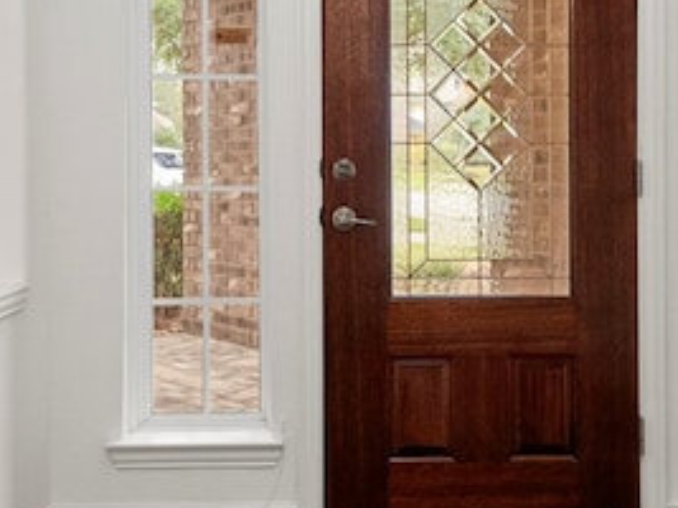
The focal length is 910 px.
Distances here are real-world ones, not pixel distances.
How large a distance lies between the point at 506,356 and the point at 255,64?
1.13m

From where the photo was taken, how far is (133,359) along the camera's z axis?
278cm

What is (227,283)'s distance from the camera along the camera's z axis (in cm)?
280

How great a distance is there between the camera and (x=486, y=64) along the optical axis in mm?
2587

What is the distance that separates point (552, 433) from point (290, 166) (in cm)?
108

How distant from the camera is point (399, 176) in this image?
2628 mm

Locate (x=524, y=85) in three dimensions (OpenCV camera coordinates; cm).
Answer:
(54, -49, 259)

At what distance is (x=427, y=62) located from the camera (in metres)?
2.59

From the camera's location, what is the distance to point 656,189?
2569 mm

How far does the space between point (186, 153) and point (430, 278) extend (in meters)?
0.82

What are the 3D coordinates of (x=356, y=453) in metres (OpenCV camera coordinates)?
(0.06, 0.56, 2.70)

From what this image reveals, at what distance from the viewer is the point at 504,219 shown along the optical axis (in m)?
2.64

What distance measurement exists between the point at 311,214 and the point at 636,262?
3.10 ft

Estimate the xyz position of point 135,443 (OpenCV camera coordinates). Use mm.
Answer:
(-576, 531, 2723)

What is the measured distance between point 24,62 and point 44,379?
2.94ft

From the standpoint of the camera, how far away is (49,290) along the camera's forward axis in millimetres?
2682

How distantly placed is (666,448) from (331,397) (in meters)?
0.97

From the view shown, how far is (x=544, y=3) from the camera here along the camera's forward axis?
2.55m
